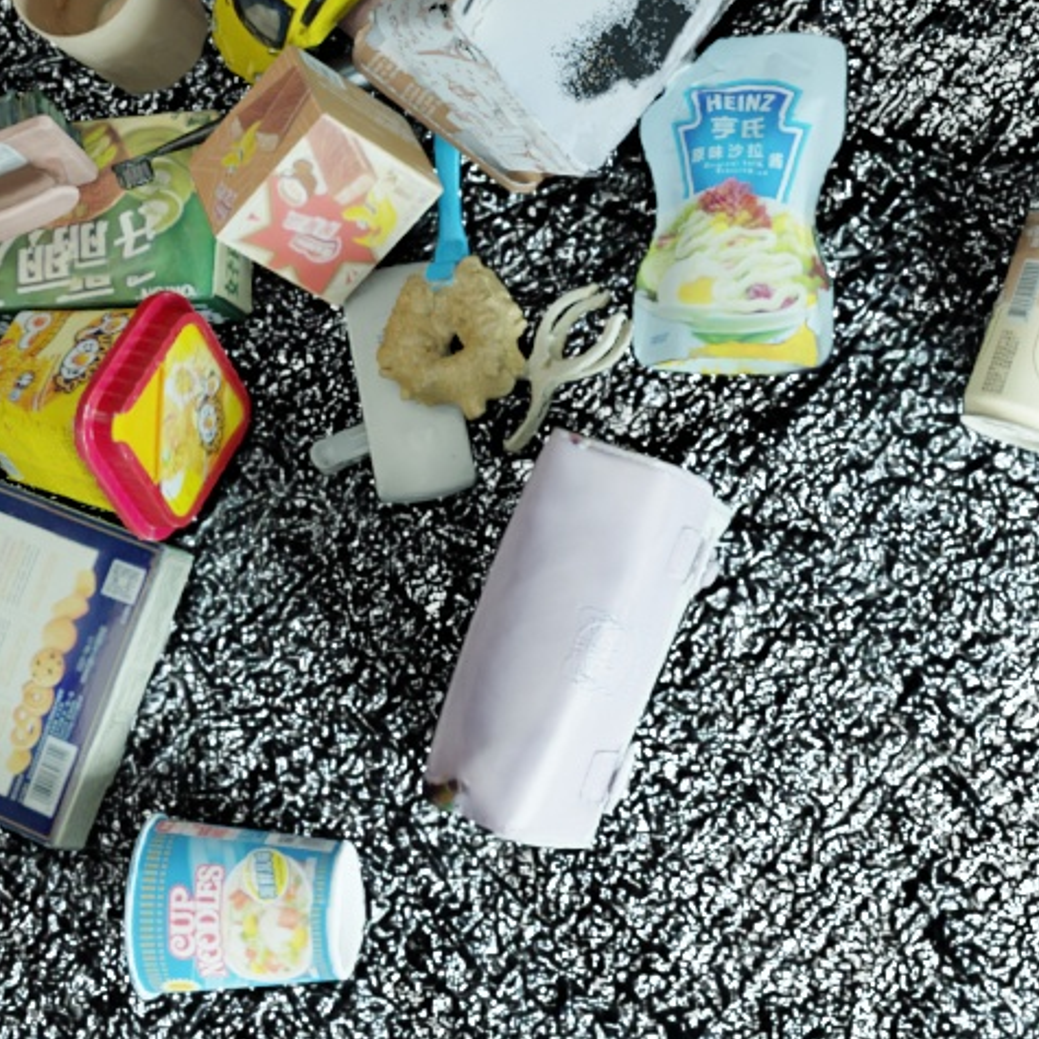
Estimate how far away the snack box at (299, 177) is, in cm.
111.1
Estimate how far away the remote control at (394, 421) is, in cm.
112.9
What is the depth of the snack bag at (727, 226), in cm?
109.0
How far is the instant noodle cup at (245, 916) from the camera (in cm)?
106.9
